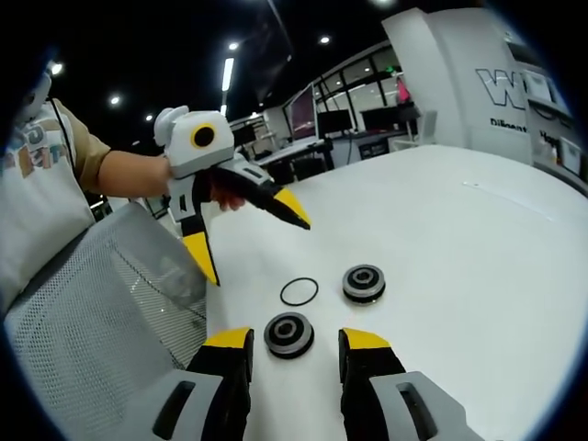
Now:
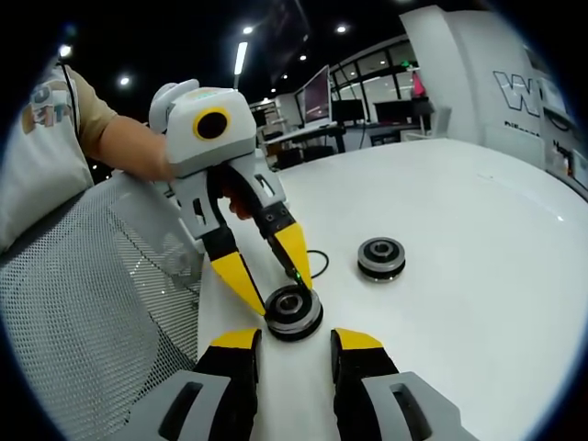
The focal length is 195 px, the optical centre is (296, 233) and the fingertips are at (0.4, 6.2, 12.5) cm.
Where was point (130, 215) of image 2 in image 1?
[131, 245]
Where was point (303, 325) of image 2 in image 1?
[297, 346]
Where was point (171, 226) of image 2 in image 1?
[167, 251]
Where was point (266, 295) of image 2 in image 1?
[265, 321]
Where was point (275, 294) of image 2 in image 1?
[273, 321]
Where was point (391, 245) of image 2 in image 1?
[372, 272]
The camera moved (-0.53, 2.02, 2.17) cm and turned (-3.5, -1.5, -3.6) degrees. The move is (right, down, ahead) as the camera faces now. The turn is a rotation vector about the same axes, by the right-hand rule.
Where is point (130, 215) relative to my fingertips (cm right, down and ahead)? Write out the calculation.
In image 1: (131, 245)
Lens distortion: too large to triangulate
Depth ≈ 19.4 cm
Right of the camera ≈ -22.7 cm
Down from the camera ≈ -2.4 cm
Offset = (right, down, depth) - fingertips = (-22.7, -2.4, 19.4) - (0.4, 6.2, 12.5) = (-23.1, -8.6, 6.9) cm
Between the fingers? no
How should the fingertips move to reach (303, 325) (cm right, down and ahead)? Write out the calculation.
In image 1: (297, 346)
Lens distortion: too large to triangulate
Depth ≈ 11.5 cm
Right of the camera ≈ 0.4 cm
Down from the camera ≈ 5.9 cm
Offset = (right, down, depth) - fingertips = (0.4, 5.9, 11.5) - (0.4, 6.2, 12.5) = (0.0, -0.3, -1.0) cm
Between the fingers? yes
